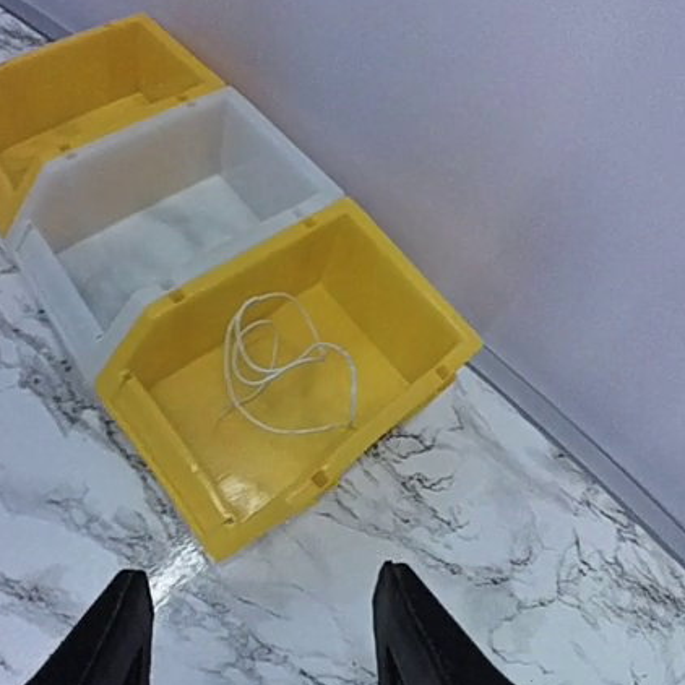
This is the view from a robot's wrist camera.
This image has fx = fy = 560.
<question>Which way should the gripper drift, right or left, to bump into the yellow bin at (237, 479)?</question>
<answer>left</answer>
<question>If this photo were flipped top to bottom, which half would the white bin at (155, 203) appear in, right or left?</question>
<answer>left</answer>
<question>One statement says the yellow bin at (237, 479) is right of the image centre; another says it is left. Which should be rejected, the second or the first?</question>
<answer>the first</answer>
